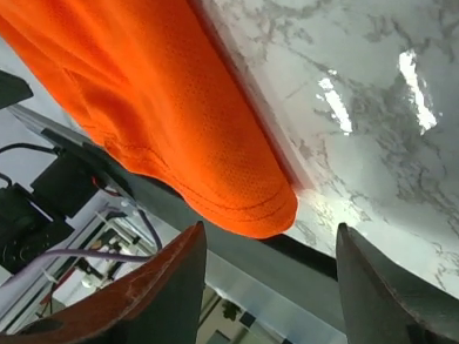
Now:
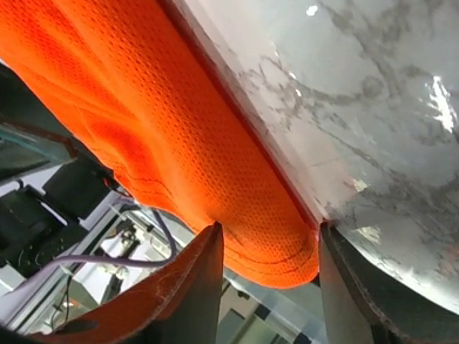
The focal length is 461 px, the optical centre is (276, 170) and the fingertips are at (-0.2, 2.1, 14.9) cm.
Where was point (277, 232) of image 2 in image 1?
[256, 172]
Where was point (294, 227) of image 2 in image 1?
[271, 171]
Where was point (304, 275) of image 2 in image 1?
[281, 221]
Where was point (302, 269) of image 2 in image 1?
[278, 214]
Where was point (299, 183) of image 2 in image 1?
[276, 125]
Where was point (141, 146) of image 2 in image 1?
[133, 111]
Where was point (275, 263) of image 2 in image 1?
[252, 207]
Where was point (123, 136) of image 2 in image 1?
[116, 103]
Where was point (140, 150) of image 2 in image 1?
[131, 116]
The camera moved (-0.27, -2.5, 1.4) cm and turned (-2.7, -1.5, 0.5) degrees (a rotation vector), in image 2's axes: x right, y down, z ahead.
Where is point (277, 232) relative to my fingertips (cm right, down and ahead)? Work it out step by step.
Same point in image 1: (256, 172)
Lens distortion: small
With the camera's turn undone = (256, 172) rotated by (2.7, 1.5, -0.5) degrees = (268, 150)
Shift in y = 150 - 232 = -82 px
Pixels from centre = 150 - 170 = -20 px
Depth = (focal length · move down - pixels from centre · move ahead) / shift = (461 · (-2.5) - (-20) · 1.4) / (-82) = (-1152.5 - (-28)) / (-82) = -1124.5 / (-82) = 13.7 cm
Right of the camera = (x - centre x) · depth / focal length = (277 - 276) · 13.7 / 461 = 0.0 cm
Down from the camera = (y - centre y) · depth / focal length = (232 - 170) · 13.7 / 461 = 1.8 cm
From the fingertips = (right, down, depth) - fingertips = (0.0, 1.8, 13.7) - (-0.2, 2.1, 14.9) = (0.2, -0.3, -1.2) cm
Between the fingers? maybe
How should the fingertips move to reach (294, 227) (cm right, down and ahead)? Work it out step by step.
Same point in image 1: (271, 171)
Lens distortion: small
With the camera's turn undone = (271, 171) rotated by (2.7, 1.5, -0.5) degrees = (283, 149)
Shift in y = 149 - 227 = -78 px
Pixels from centre = 149 - 170 = -21 px
Depth = (focal length · move down - pixels from centre · move ahead) / shift = (461 · (-2.5) - (-21) · 1.4) / (-78) = (-1152.5 - (-29.4)) / (-78) = -1123.1 / (-78) = 14.4 cm
Right of the camera = (x - centre x) · depth / focal length = (294 - 276) · 14.4 / 461 = 0.6 cm
Down from the camera = (y - centre y) · depth / focal length = (227 - 170) · 14.4 / 461 = 1.8 cm
From the fingertips = (right, down, depth) - fingertips = (0.6, 1.8, 14.4) - (-0.2, 2.1, 14.9) = (0.8, -0.3, -0.5) cm
Between the fingers? yes
